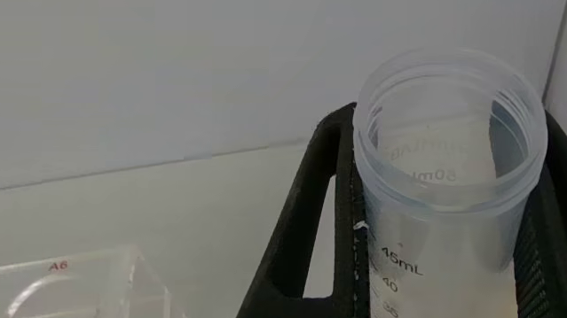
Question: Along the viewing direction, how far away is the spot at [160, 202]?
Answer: 31.7 centimetres

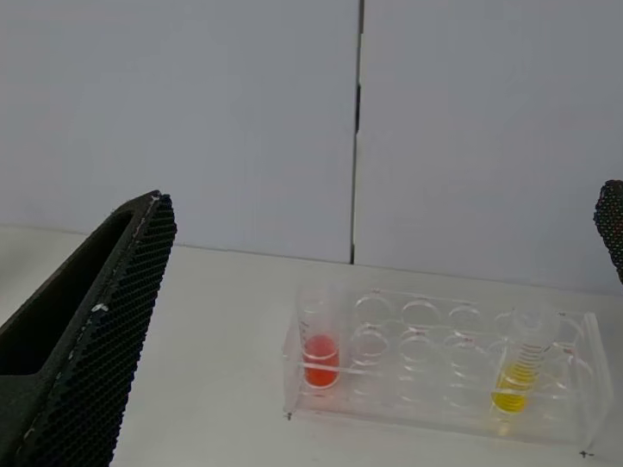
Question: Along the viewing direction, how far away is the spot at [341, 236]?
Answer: 55.4 centimetres

